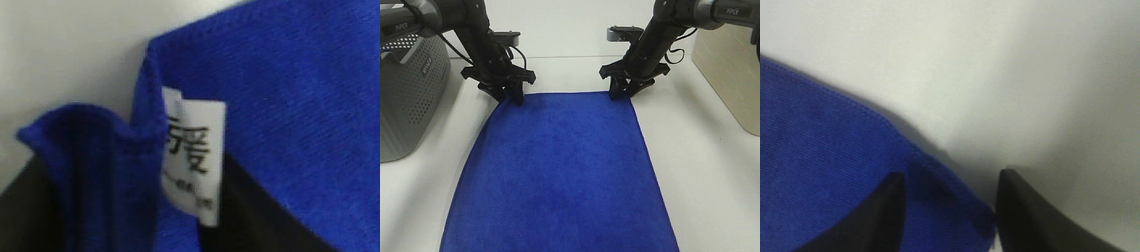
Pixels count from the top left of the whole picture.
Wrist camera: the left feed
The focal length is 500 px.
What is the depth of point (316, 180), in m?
0.13
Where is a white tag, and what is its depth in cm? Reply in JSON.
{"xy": [194, 157], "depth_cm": 10.0}
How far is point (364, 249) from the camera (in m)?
0.14
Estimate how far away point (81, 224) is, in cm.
10.8
